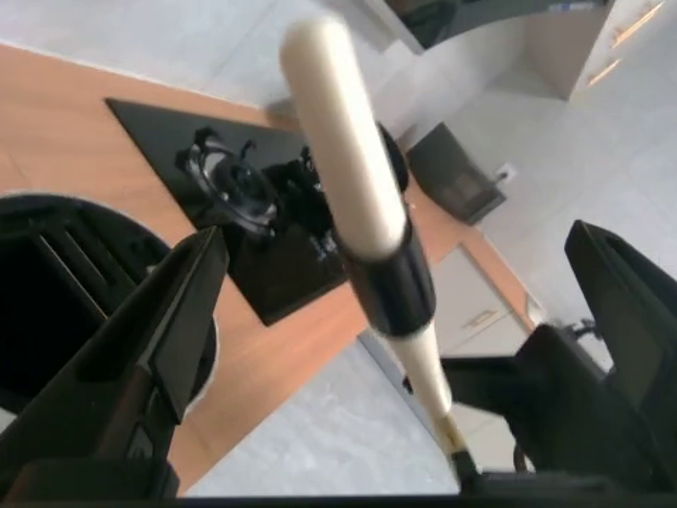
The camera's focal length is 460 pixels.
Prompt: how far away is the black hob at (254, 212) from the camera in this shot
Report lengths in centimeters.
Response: I'd say 76.7 centimeters.

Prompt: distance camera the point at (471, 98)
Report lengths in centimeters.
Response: About 207.8 centimeters.

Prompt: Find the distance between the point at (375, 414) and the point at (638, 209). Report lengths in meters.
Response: Roughly 1.494 meters.

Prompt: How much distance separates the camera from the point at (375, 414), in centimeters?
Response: Estimated at 193.9 centimeters.

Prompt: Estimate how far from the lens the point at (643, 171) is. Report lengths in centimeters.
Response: Somewhere near 192.8 centimeters.

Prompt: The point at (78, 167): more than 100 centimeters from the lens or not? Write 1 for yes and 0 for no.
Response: 0

